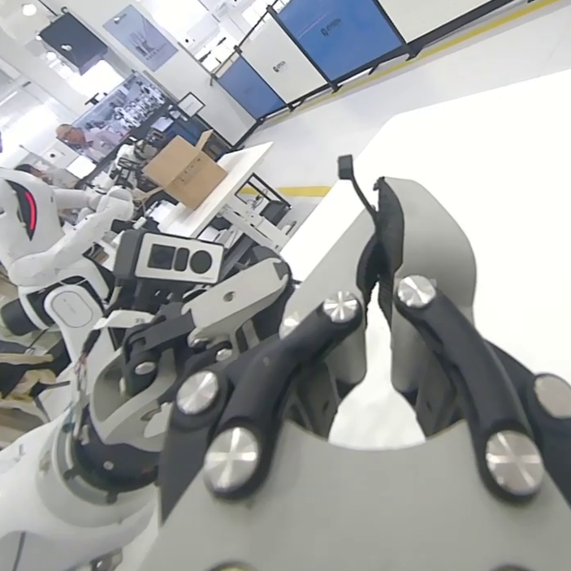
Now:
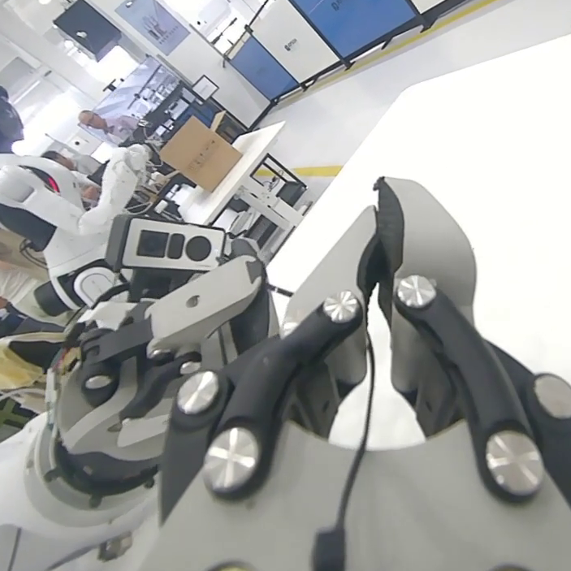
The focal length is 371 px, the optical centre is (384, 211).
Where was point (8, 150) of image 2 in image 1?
out of view
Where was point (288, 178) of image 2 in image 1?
[272, 197]
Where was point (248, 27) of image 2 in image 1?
[238, 47]
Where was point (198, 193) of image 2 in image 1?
[180, 211]
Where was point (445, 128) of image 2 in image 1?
[431, 158]
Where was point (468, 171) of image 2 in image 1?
[452, 200]
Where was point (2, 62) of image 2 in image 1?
out of view
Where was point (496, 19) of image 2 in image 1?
[478, 52]
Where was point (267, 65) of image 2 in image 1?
[255, 85]
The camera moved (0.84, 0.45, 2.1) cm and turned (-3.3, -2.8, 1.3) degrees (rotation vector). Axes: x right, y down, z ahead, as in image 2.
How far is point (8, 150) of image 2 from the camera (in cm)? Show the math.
Same point in image 1: out of view, so can't triangulate
Depth ≈ 130.5 cm
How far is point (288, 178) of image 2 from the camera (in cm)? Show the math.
Same point in image 1: (272, 197)
Lens distortion: small
With the camera's turn undone = (272, 197) rotated by (3.3, 2.8, -1.3) degrees = (291, 178)
Parallax in x = 291 - 288 = 3 px, too small to triangulate
Depth ≈ 266.9 cm
